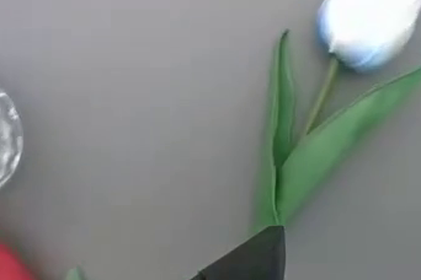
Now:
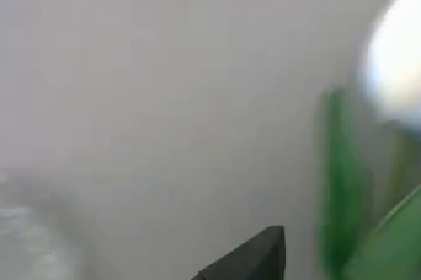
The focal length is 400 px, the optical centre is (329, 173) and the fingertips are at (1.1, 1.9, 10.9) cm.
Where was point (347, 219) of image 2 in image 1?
[284, 125]
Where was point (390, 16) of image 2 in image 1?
out of view
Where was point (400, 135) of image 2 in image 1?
[337, 61]
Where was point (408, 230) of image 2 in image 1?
[335, 136]
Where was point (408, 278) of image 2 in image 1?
[325, 171]
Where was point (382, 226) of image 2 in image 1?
[315, 132]
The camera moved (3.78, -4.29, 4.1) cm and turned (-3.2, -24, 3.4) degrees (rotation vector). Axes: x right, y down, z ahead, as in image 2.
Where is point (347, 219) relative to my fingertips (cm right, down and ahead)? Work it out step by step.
In image 1: (284, 125)
Lens distortion: small
Corrected for the turn = (284, 125) rotated by (3.2, 24, -3.4) degrees = (452, 97)
Parallax in y = 97 - 219 = -122 px
Pixels from centre = 97 - 173 = -76 px
Depth = (focal length * move down - pixels from centre * move ahead) / parallax = (400 * (-4.29) - (-76) * 4.1) / (-122) = (-1716 - (-311.6)) / (-122) = -1404.4 / (-122) = 11.5 cm
Right of the camera = (x - centre x) * depth / focal length = (347 - 329) * 11.5 / 400 = 0.5 cm
Down from the camera = (y - centre y) * depth / focal length = (219 - 173) * 11.5 / 400 = 1.3 cm
Offset = (right, down, depth) - fingertips = (0.5, 1.3, 11.5) - (1.1, 1.9, 10.9) = (-0.6, -0.6, 0.6) cm
If I closed now, would that point be between the fingertips? maybe
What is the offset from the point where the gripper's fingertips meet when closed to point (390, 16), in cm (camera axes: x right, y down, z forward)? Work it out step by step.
In image 1: out of view, so can't triangulate
Depth by eye ≈ 9.8 cm
Right of the camera = (x - centre x) * depth / focal length = (390 - 329) * 9.8 / 400 = 1.5 cm
Down from the camera = (y - centre y) * depth / focal length = (16 - 173) * 9.8 / 400 = -3.8 cm
Offset = (right, down, depth) - fingertips = (1.5, -3.8, 9.8) - (1.1, 1.9, 10.9) = (0.4, -5.7, -1.1) cm
If I closed now, would that point be between the fingertips? no
